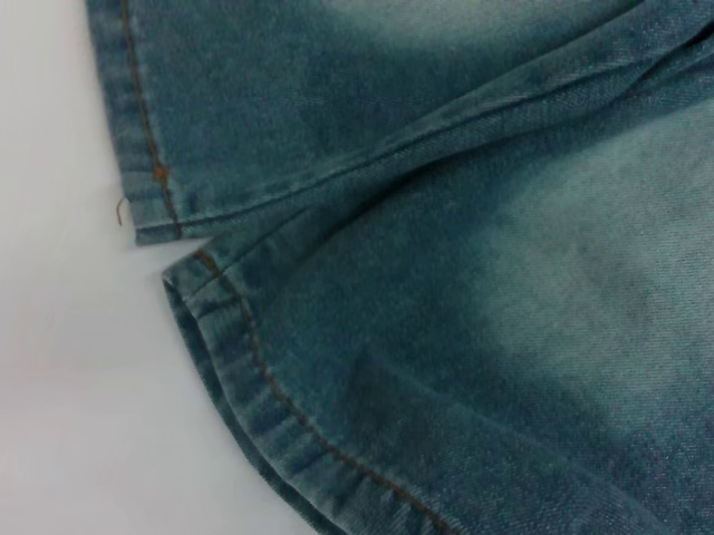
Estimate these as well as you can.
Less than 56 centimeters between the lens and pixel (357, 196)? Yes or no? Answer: yes
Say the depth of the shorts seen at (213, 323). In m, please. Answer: Roughly 0.23 meters.
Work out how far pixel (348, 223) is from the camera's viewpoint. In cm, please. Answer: Close to 24 centimeters.
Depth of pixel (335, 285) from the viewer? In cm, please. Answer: Pixel (335, 285) sits about 23 centimeters away.
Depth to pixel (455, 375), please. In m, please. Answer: It's 0.22 meters away.
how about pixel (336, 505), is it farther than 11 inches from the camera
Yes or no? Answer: no
